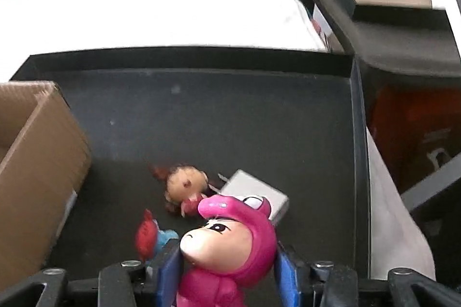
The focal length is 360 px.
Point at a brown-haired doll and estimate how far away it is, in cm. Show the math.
Pixel: (188, 185)
Edges: (165, 199), (194, 167)
Span in the image = sqrt((194 - 165)^2 + (199 - 167)^2) = 43 px
True span ≈ 3.5 cm
Depth = focal length * true span / span in the image = 360 * 3.5 / 43 = 29.3 cm
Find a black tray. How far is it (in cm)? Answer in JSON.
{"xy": [277, 116], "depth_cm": 34.1}
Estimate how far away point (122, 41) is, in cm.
47.7
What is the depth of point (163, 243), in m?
0.231
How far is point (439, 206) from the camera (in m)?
0.553
